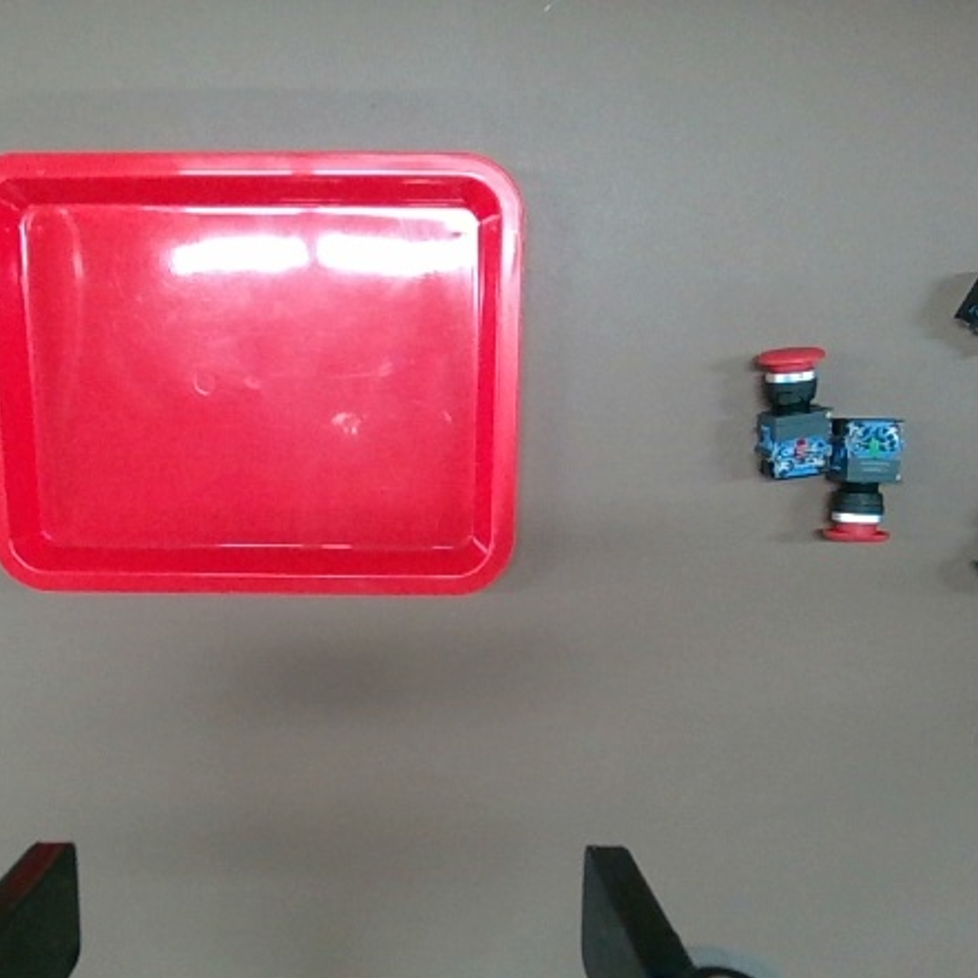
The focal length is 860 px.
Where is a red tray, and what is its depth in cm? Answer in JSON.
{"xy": [244, 359], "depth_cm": 54.3}
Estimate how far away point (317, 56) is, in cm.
50.8
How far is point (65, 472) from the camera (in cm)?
55.9
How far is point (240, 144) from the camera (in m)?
0.519
